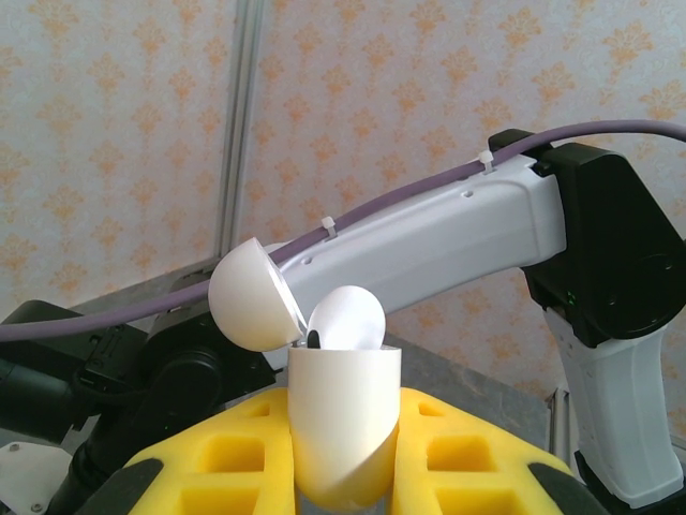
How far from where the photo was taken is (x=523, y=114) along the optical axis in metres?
0.642

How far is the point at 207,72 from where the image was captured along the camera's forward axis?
2.533 ft

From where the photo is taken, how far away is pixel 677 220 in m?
0.589

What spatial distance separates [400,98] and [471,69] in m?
0.121

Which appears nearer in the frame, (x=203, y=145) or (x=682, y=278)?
(x=682, y=278)

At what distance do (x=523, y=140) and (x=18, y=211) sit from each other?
0.634 metres

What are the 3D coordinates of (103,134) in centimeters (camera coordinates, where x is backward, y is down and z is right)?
(-64.0, -18.9, -35.9)

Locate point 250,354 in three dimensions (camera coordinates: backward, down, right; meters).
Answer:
(-0.224, 0.051, -0.047)

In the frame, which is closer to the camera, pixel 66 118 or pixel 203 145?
pixel 66 118

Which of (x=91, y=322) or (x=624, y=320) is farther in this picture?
(x=624, y=320)

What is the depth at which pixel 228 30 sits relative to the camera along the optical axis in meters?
0.781

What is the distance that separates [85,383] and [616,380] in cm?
33.2

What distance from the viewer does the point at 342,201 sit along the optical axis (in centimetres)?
81.8

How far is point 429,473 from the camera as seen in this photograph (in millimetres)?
64

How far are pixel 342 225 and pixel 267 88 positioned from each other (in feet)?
2.256

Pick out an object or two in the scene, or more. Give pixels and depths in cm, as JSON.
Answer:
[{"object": "open white charging case", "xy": [345, 418], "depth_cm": 7.0}]

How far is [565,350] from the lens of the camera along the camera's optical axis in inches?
11.96

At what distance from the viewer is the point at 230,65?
81.6cm
